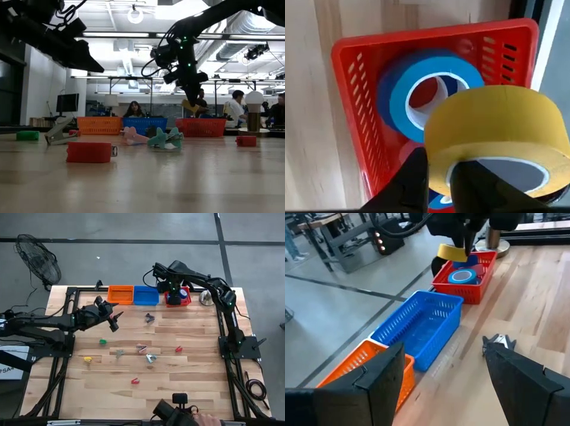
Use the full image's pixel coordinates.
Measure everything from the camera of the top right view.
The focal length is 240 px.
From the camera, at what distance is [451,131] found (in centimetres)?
8.7

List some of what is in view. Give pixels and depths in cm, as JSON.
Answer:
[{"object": "yellow tape roll", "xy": [497, 135], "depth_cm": 7.9}]

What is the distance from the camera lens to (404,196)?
0.063m

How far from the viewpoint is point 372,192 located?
0.164m

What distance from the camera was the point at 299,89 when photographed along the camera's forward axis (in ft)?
0.591

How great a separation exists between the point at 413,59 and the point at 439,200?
0.100 meters

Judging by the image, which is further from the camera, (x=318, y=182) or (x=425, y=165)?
(x=318, y=182)

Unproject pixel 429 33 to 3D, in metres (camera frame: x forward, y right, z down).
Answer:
(0.125, 0.001, -0.038)

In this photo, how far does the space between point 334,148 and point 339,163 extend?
0.018m

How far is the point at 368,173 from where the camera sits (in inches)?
6.12

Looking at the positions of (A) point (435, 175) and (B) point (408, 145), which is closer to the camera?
(A) point (435, 175)

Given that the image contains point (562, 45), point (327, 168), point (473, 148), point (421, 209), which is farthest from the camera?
point (562, 45)

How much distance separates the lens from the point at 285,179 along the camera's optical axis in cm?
21.6

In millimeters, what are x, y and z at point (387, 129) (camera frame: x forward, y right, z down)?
(197, -33, 19)

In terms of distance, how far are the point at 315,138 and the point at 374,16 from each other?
0.371 feet

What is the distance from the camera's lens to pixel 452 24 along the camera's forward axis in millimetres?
180

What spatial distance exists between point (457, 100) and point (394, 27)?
0.103 meters

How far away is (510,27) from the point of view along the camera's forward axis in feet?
0.428
